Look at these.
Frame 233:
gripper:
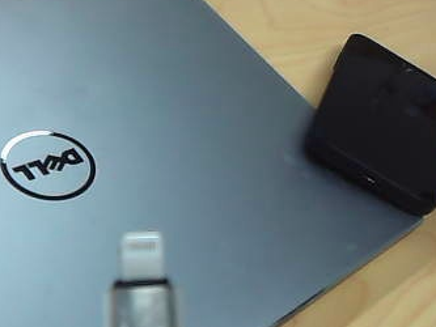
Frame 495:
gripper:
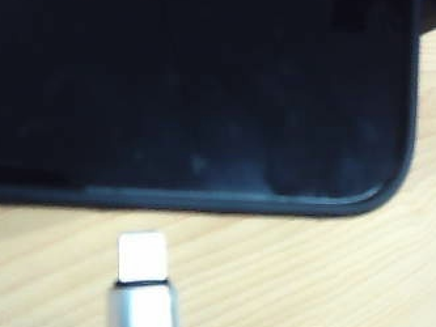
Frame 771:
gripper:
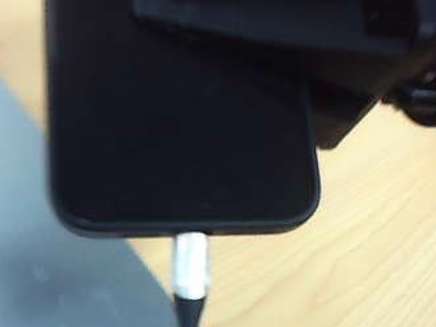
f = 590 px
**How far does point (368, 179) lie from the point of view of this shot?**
47.5 centimeters.

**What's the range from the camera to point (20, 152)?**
Roughly 26.3 centimeters.

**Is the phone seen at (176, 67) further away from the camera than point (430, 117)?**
No.

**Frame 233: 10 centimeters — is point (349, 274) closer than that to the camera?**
No.

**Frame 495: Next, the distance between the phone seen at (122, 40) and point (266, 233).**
Close to 16.8 centimeters.

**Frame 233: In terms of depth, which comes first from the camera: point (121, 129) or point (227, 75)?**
Point (121, 129), it seems.

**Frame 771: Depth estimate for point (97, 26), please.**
That's 18.2 centimeters.

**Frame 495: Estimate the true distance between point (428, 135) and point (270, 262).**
Around 18.1 centimeters, point to point.

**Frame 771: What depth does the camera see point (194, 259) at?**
Close to 16.6 centimeters.

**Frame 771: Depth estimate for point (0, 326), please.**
The depth is 20.3 centimeters.

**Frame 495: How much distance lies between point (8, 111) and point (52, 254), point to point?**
10.6 centimeters or so.

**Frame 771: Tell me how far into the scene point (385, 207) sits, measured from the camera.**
The camera is 45.9 centimeters from point (385, 207).

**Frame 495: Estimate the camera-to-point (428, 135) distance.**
Somewhere near 36.6 centimeters.

